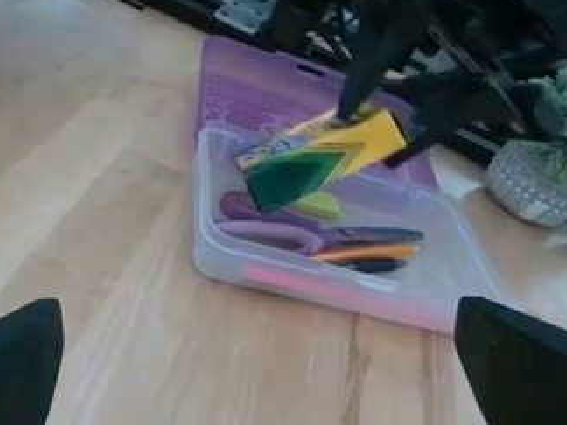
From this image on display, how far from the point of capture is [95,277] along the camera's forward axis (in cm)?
29.5

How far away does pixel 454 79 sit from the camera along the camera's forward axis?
15.07 inches

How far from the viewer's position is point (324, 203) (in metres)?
0.44

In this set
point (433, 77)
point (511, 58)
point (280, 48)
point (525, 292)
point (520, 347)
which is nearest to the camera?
point (520, 347)

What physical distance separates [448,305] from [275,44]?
387 millimetres

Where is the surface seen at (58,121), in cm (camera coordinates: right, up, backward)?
(-16.1, 6.5, -39.0)

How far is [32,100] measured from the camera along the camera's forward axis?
0.40 meters

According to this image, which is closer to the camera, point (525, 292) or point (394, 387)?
point (394, 387)

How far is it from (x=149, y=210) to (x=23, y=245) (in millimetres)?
89

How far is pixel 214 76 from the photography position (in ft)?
1.64

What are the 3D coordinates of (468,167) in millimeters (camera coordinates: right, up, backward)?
(196, 48, -640)

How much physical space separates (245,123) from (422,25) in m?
0.19

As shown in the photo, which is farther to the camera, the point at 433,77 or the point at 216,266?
the point at 433,77

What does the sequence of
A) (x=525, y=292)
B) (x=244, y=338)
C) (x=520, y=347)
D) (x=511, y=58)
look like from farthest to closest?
(x=525, y=292) → (x=511, y=58) → (x=244, y=338) → (x=520, y=347)

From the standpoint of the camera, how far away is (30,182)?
330mm

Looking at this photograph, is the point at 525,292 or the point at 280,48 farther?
the point at 280,48

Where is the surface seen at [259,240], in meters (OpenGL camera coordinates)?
(-0.016, -0.018, -0.367)

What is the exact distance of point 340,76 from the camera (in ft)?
1.88

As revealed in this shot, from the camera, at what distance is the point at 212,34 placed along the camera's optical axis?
24.93 inches

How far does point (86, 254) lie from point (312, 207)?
0.18 m

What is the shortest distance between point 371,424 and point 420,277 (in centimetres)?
15.3

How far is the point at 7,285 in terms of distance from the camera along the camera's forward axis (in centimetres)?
26.5

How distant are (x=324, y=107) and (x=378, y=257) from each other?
0.19 meters
